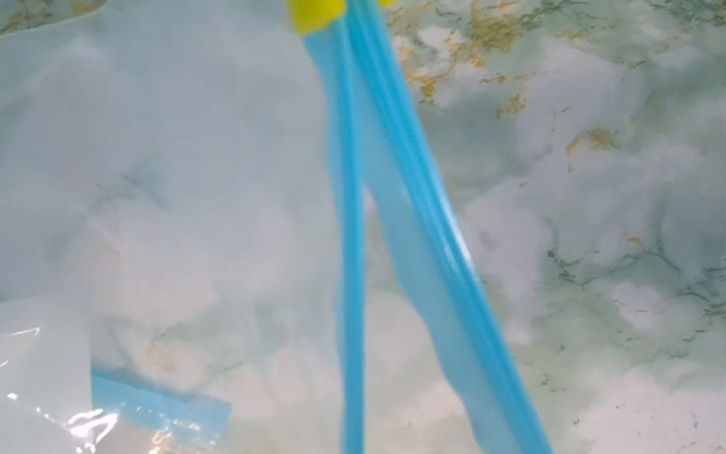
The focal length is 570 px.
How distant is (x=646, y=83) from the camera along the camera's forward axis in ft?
0.795

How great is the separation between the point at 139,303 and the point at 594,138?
185 millimetres

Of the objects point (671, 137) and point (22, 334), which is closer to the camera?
point (22, 334)

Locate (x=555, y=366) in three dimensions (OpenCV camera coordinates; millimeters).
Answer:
(77, 52, 232)

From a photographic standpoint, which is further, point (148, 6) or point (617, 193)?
point (617, 193)

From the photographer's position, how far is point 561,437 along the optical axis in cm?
23.2

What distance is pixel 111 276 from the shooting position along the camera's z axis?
19.5cm

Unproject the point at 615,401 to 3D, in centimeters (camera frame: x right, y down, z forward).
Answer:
(10.3, 6.7, 23.8)

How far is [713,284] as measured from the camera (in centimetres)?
24.8

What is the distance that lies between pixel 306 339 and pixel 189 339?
1.65 inches

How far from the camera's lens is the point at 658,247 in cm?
24.3

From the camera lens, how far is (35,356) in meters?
0.189

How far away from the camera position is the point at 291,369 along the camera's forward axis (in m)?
0.209

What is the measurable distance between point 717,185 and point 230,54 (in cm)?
20.6

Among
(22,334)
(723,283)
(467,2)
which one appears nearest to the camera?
(22,334)

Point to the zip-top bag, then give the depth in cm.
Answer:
(219,132), 20.4 cm

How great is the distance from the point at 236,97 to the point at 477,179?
96 mm

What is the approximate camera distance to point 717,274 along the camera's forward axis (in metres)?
0.249
